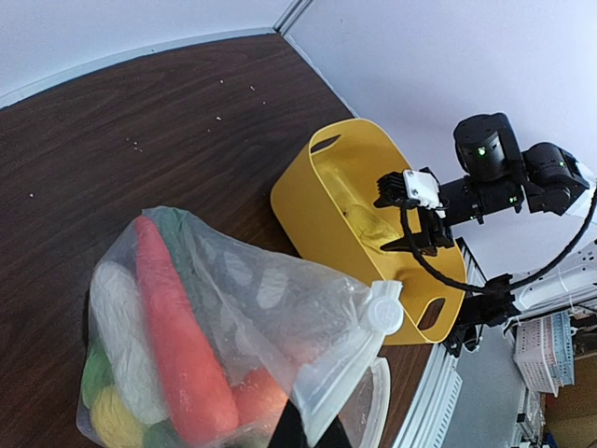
Would you say the surface at 101,317 lies more than 0.1 metres from where the camera is?
Options: Yes | No
Answer:
Yes
What is the true 3D distance from the surface at 536,341 to the surface at 101,317?
Options: 0.63 metres | 0.98 metres | 1.54 metres
Answer:
0.98 metres
What is the true 3D distance from the surface at 118,294 to the surface at 429,228?
Options: 0.16 metres | 0.50 metres | 0.34 metres | 0.24 metres
Answer:
0.34 metres
